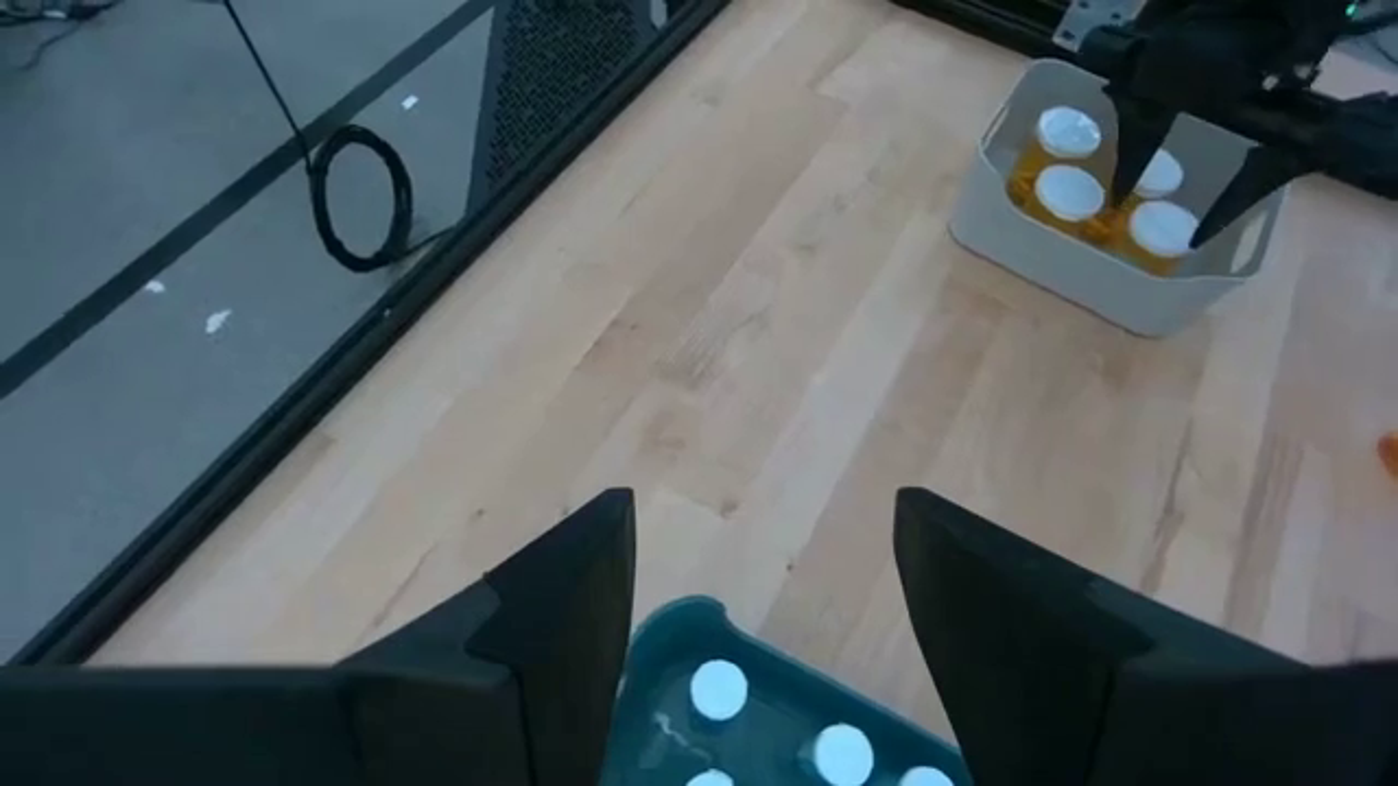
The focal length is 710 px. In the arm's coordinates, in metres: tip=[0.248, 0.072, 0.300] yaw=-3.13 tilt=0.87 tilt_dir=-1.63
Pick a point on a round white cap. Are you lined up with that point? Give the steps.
Round white cap: pixel (715, 684)
Where the gripper would land if it went straight down: (687, 712)
Error right in the picture ≈ 0.012 m
Error up in the picture ≈ 0.010 m
Picture right, in the arm's axes = (cos(yaw), sin(yaw)) = (cos(-3.13), sin(-3.13)) = (-1.000, -0.012)
Picture up, in the arm's axes = (-sin(yaw), cos(yaw)) = (0.012, -1.000)
Move = error right × picture right + error up × picture up = 0.012 × (-1.000, -0.012) + 0.010 × (0.012, -1.000) = (-0.012, -0.010) m
Goal = tip + move = (0.248, 0.072) + (-0.012, -0.010) = (0.236, 0.062) m
Distance to move = √((-0.012)² + (-0.010)²) = 0.016 m
Lined up (within 0.02 m)? 0.016 < 0.02, so yes
